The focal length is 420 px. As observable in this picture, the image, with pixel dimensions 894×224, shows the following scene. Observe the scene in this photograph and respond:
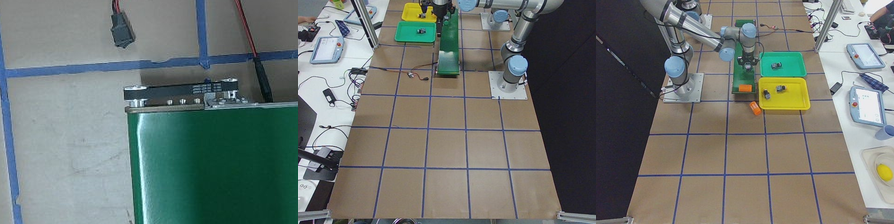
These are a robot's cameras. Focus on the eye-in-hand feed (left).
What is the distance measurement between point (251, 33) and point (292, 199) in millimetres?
192

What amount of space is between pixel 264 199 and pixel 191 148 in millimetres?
93

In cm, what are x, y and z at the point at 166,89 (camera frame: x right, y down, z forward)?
(1.8, -2.3, 43.2)

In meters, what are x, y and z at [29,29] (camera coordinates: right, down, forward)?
(-0.139, -0.095, 0.492)

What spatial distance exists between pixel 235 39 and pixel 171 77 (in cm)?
8.7

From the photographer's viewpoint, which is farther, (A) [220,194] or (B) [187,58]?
(B) [187,58]

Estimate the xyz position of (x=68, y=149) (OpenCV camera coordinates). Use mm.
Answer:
(-96, 45, 511)

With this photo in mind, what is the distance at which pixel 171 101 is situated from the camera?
16.95 inches

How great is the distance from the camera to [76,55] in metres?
0.494

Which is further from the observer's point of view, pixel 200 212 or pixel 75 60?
pixel 75 60

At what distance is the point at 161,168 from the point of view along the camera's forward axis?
43.0 centimetres

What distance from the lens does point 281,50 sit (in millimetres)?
479

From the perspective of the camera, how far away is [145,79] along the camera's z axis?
0.493 m

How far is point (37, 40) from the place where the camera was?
0.494 metres

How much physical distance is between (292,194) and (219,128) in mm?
104

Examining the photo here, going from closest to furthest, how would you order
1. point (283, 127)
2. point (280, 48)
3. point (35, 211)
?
point (283, 127) → point (280, 48) → point (35, 211)

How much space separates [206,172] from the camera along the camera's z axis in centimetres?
42.7

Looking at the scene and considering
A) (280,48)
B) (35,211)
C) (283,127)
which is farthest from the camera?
(35,211)

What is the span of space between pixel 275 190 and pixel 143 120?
0.508 ft

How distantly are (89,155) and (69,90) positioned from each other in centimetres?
8.2

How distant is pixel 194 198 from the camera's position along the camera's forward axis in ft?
1.415

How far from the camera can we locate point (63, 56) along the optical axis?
0.495 meters

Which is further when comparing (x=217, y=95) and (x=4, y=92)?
(x=4, y=92)
